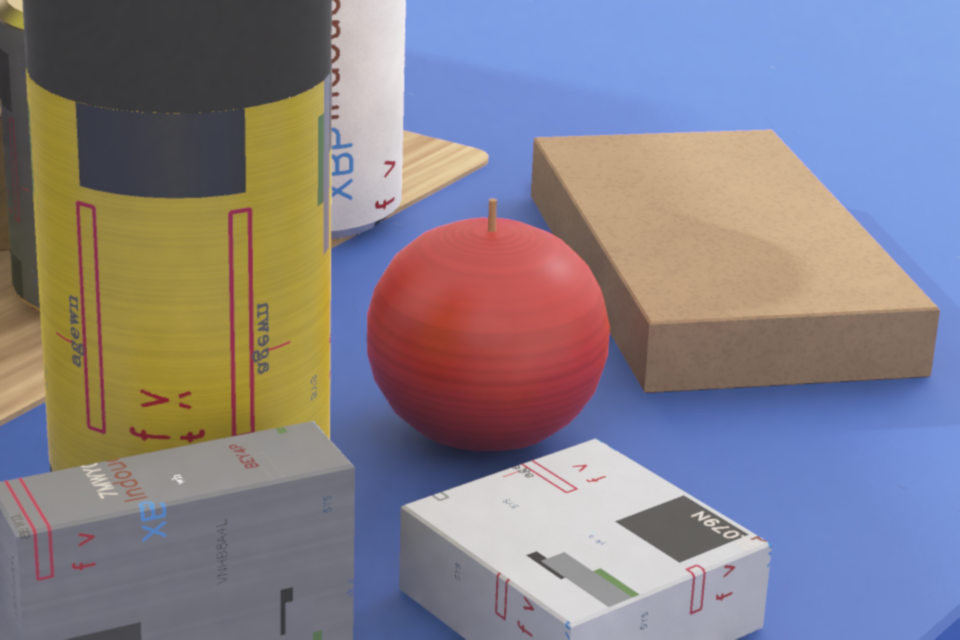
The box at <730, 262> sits 73.5 cm from the camera.
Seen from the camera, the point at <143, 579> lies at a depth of 48.7 cm.
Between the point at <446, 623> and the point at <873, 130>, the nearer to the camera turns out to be the point at <446, 623>.
